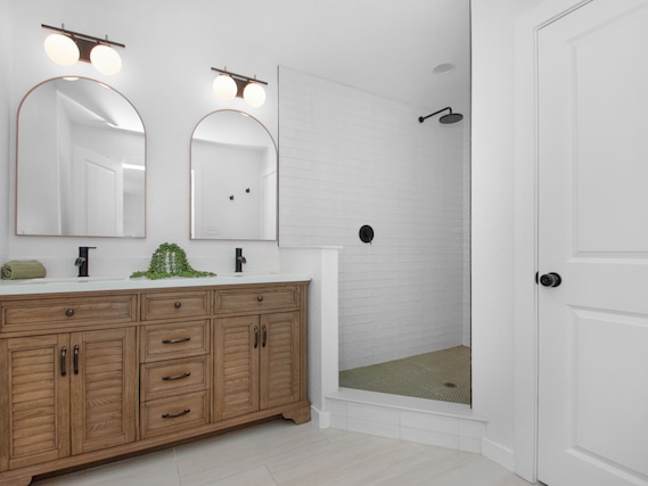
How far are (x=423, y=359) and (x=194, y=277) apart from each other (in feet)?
7.95

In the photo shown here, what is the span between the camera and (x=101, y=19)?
92.9 inches

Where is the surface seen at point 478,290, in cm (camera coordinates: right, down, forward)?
(93, 29, 209)

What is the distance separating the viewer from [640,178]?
143cm

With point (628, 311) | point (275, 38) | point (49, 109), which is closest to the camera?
point (628, 311)

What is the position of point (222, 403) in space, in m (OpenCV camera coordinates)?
(-0.62, 0.98, 2.16)

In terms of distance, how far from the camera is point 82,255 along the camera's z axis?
86.1 inches

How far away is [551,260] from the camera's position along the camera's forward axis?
5.64ft

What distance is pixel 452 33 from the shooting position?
2516mm

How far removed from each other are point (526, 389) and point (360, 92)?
2.82 meters

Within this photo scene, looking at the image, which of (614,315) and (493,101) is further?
(493,101)

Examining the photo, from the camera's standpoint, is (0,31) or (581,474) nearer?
(581,474)

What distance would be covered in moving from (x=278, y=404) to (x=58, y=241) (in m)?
1.74

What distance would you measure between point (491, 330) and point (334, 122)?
222 centimetres

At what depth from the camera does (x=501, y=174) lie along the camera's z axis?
6.48 ft

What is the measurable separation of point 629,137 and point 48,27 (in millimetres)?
3195

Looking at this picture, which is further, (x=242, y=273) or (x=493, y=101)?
(x=242, y=273)

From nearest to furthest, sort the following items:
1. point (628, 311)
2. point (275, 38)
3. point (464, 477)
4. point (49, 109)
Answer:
point (628, 311)
point (464, 477)
point (49, 109)
point (275, 38)

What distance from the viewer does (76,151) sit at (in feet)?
7.42

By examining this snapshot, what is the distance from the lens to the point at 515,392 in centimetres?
185

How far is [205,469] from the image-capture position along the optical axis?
1917mm

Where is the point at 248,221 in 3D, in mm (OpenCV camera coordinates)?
(-601, -173, 2814)

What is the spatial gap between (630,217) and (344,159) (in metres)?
2.26
